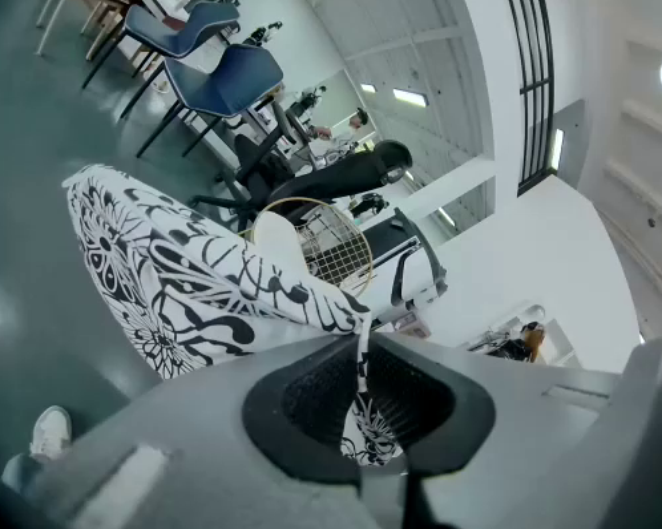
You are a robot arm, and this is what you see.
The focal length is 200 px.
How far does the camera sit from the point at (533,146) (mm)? 1582
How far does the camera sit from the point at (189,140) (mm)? 1140
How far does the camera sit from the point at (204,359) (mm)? 111
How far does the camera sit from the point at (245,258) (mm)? 105
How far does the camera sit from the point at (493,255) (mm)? 2027
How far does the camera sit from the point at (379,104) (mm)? 3976
